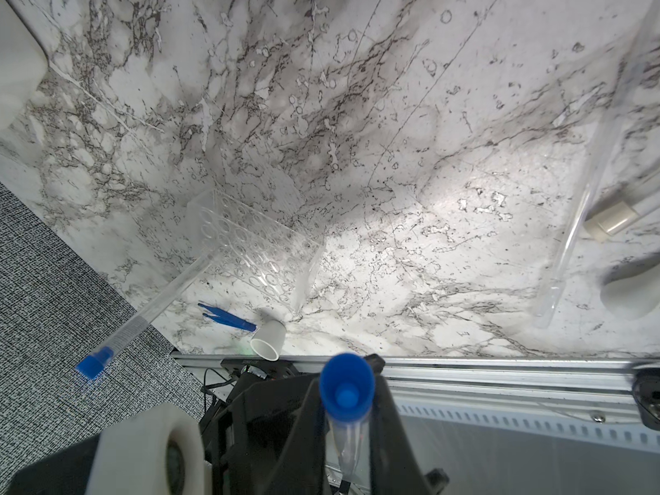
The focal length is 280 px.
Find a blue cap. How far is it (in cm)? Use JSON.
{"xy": [346, 375], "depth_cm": 7.6}
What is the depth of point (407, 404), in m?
0.388
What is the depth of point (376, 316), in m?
0.309
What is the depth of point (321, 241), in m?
0.274
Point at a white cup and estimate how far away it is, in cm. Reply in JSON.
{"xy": [267, 341], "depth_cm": 36.2}
